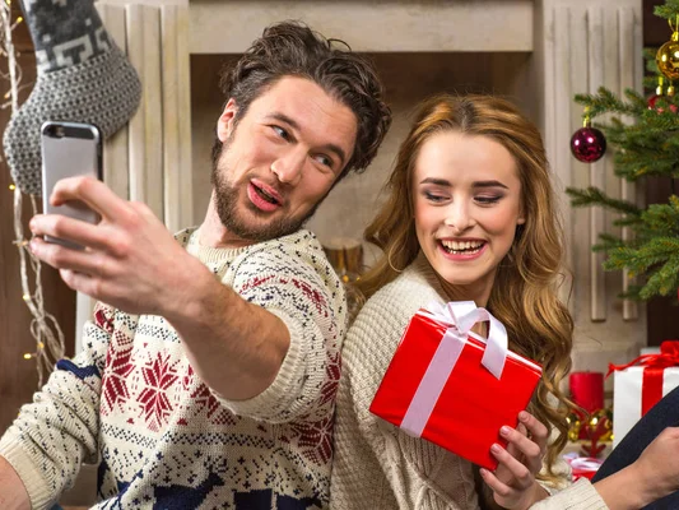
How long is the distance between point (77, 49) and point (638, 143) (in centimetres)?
162

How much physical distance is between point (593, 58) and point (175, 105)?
4.45 ft

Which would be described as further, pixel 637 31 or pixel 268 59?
pixel 637 31

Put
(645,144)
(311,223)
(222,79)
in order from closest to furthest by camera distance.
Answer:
(222,79)
(645,144)
(311,223)

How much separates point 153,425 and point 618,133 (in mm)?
1924

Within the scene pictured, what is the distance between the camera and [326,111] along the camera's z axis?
150 centimetres

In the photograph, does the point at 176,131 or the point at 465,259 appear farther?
the point at 176,131

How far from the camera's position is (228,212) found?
1.47 m

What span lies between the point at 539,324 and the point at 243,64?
2.16ft

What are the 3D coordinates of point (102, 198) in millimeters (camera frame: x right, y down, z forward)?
(-198, -47, 792)

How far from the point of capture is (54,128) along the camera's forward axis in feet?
3.11

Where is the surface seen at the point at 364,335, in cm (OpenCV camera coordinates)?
(4, 12, 140)

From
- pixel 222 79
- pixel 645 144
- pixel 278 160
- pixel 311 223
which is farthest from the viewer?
pixel 311 223

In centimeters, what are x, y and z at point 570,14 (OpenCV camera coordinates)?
(75, -78, 310)

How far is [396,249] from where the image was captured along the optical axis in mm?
1664

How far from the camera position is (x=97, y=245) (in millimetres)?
798

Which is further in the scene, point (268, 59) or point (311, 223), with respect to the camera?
point (311, 223)

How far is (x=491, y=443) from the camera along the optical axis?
128 cm

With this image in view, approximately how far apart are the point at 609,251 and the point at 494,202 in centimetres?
137

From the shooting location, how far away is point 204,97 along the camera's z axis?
350 cm

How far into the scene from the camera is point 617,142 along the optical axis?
2797 mm

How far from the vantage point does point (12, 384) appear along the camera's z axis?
10.6 ft

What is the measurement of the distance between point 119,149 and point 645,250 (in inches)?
62.3
